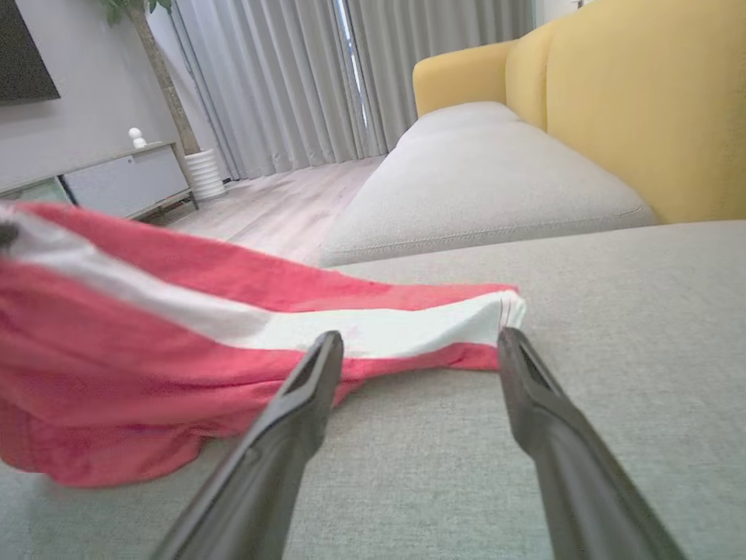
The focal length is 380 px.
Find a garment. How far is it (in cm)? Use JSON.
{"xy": [174, 334], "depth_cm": 20.2}
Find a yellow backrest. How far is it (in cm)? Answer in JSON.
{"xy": [732, 100], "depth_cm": 44.7}
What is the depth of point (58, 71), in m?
2.186
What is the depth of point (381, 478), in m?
0.191
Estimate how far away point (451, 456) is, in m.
0.195
